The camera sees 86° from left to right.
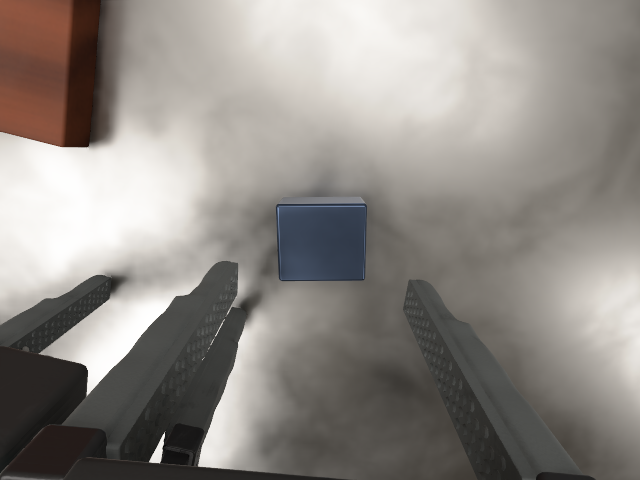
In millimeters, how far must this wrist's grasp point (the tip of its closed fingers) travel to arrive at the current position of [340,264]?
31

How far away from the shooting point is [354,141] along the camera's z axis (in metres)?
0.206

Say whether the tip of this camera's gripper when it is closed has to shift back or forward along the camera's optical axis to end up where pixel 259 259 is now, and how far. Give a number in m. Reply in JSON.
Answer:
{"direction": "forward", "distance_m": 0.059}

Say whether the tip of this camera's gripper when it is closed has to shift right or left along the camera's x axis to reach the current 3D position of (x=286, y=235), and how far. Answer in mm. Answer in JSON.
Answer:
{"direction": "left", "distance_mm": 20}

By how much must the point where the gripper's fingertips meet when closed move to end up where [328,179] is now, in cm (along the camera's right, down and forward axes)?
(0.4, -6.0, 4.5)

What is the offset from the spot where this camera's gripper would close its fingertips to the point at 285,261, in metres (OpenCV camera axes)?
(-0.021, -0.010, 0.028)

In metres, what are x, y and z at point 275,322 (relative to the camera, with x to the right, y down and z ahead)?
(-0.031, 0.057, 0.237)

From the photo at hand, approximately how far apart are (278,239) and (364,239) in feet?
0.157

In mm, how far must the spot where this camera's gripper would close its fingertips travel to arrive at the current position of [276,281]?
70

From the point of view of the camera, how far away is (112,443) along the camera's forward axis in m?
0.069

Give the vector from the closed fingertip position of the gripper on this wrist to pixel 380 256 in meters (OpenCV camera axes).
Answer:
(0.038, -0.012, 0.058)

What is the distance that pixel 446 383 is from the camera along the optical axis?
4.37 inches

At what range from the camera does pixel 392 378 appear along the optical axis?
0.813ft

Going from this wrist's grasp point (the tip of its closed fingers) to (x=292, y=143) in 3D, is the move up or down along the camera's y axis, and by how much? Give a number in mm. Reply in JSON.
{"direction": "up", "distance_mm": 80}

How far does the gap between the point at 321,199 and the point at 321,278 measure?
46 millimetres

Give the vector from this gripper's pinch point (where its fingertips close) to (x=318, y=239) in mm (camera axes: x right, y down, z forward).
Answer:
(-2, -23, 24)

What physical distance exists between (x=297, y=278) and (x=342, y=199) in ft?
0.173

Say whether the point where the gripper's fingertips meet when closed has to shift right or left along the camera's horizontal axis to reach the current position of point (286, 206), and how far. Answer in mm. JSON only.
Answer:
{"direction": "left", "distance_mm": 19}

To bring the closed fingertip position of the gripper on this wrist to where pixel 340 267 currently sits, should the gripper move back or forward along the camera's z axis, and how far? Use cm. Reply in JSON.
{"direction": "forward", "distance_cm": 2.8}

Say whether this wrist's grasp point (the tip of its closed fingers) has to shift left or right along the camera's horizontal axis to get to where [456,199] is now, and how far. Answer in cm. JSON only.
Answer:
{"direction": "right", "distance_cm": 8.4}
